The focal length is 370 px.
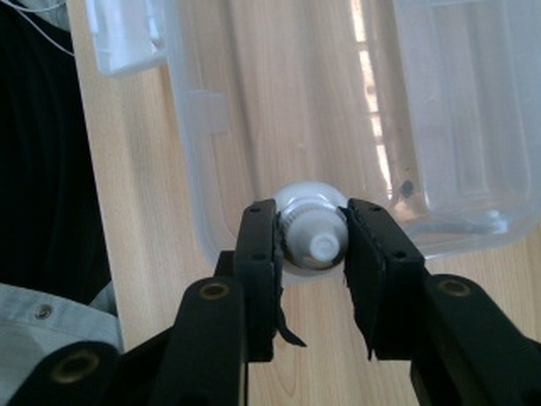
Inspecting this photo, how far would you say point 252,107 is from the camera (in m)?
0.28

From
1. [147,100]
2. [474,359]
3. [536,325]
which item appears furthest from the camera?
[536,325]

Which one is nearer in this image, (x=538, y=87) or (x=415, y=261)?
(x=415, y=261)

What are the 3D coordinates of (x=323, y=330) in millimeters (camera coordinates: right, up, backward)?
(42, -101, -289)

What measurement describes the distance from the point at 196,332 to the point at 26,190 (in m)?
0.27

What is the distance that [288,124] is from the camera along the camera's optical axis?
0.930ft

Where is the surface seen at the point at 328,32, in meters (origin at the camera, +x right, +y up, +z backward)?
(0.046, 0.133, -0.285)

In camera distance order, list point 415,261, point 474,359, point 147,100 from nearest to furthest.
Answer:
point 474,359 → point 415,261 → point 147,100

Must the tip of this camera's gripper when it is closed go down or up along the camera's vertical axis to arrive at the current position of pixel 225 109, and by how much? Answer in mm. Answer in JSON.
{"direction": "up", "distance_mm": 80}

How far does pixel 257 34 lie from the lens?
281mm

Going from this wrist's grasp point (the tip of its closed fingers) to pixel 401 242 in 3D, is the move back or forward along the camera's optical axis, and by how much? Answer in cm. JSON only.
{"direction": "back", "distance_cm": 3.2}

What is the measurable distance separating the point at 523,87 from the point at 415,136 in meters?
0.10

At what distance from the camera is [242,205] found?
28.2 centimetres

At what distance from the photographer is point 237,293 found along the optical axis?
0.07 m

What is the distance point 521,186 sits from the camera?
297mm

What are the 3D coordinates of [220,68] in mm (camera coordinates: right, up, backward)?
(-38, 102, -279)

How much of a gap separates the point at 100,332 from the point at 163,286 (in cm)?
7.2

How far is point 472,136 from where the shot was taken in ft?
0.96

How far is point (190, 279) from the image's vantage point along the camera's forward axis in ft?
0.92

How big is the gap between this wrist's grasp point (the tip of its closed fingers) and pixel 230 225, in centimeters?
17.5

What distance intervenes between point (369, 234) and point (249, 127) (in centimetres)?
21.0

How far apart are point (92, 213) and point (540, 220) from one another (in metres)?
0.37

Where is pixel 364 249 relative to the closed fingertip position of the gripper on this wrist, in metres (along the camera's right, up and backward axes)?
(0.010, -0.002, 0.027)

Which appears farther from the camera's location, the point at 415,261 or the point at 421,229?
the point at 421,229

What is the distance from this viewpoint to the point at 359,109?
0.29 metres

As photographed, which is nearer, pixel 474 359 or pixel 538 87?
pixel 474 359

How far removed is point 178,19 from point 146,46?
0.09m
